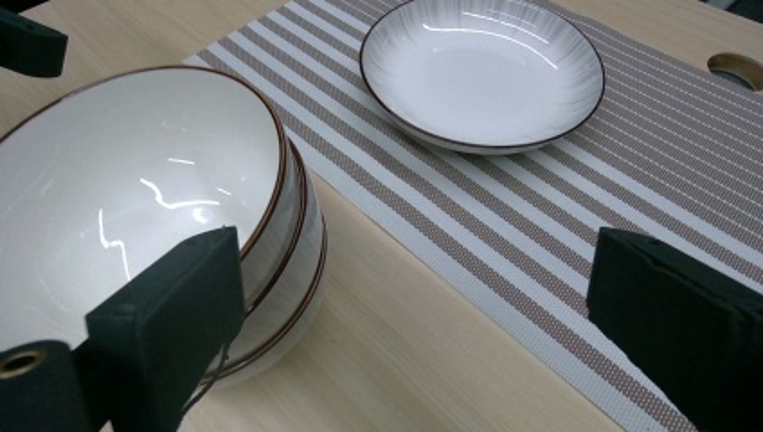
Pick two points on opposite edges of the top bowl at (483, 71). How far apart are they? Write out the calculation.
Real span ≈ 17.6 cm
Edge pixels: (364, 77), (603, 77)
Span in pixels = 603 - 364 = 239 px
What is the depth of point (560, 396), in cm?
20.3
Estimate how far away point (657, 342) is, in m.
0.074
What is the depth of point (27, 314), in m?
0.134
